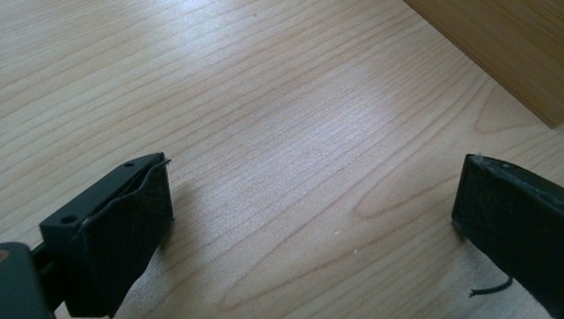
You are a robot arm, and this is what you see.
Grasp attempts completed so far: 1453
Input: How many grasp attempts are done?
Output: 1453 grasp attempts have been completed so far.
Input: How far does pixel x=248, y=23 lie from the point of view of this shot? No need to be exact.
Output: 0.14 metres
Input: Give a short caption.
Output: Open gripper over bare wood
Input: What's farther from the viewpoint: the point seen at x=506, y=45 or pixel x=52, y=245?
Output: the point seen at x=506, y=45
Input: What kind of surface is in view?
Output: It is a light surface with a wood-grain pattern.
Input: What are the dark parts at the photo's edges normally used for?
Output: They are normally used for gripping and holding objects.
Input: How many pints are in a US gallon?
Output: 8 pints
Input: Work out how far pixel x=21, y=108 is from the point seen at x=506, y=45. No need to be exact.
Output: 0.20 metres
